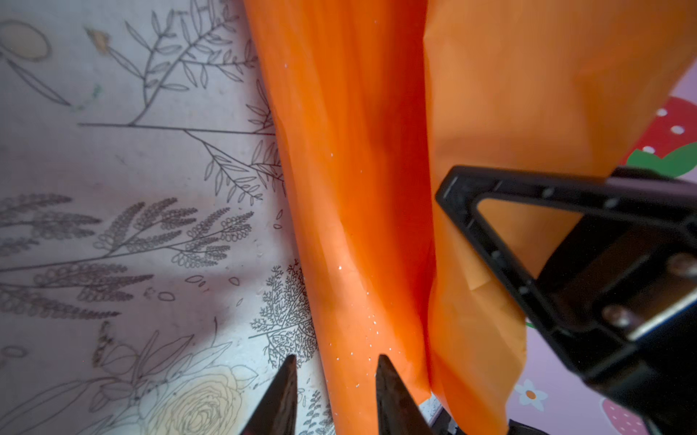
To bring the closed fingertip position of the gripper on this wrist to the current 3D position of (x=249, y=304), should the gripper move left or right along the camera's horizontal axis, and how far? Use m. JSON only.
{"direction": "left", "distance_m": 0.040}

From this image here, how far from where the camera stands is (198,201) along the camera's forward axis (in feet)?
0.301

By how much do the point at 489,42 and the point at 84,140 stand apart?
125 mm

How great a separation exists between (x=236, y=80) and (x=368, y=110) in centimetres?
5.7

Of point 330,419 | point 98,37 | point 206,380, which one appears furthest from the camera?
point 330,419

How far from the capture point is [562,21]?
0.069m

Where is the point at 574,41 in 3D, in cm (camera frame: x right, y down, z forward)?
(6.8, -5.0, 7.0)

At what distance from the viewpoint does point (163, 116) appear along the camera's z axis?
8.1cm

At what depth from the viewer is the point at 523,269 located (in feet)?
0.302

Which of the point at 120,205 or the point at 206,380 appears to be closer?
the point at 120,205

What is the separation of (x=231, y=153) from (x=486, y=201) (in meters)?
0.101

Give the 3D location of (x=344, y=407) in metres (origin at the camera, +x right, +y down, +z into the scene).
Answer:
(0.004, 0.103, 0.149)

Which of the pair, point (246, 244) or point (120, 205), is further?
point (246, 244)

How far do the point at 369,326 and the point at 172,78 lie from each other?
0.134 meters

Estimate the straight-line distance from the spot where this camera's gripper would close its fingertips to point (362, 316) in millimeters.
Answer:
41

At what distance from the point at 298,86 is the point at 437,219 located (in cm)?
7.4

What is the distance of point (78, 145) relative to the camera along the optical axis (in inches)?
2.69

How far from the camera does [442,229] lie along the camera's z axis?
0.334 ft

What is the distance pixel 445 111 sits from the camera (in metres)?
0.087

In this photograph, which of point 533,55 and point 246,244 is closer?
point 533,55

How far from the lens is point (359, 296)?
0.418 ft

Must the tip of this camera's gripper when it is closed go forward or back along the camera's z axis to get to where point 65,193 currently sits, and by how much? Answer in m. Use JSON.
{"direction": "back", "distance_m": 0.026}

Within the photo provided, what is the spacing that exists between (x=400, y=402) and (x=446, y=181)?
0.071 m

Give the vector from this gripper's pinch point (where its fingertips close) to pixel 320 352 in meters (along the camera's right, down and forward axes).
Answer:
(-0.010, 0.017, 0.048)

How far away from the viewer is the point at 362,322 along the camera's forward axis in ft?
0.437

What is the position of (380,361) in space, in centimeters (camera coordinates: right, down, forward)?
(1.5, 4.5, 8.7)

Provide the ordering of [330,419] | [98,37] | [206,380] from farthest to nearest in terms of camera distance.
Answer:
[330,419], [206,380], [98,37]
